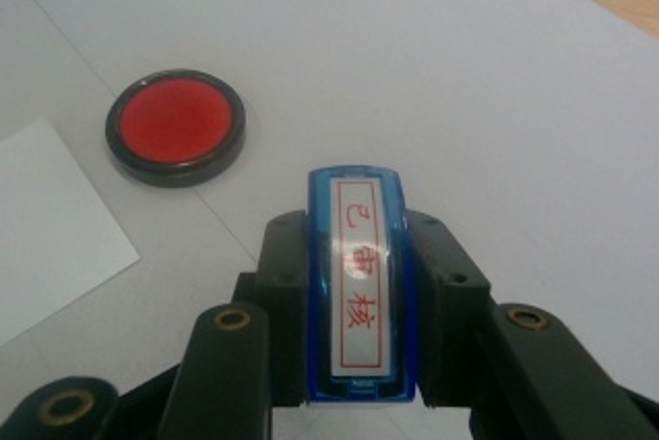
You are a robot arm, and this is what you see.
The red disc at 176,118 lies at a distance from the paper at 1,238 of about 3.8 inches.
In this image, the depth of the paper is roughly 8.0 inches.
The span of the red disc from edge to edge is 2.1 inches.
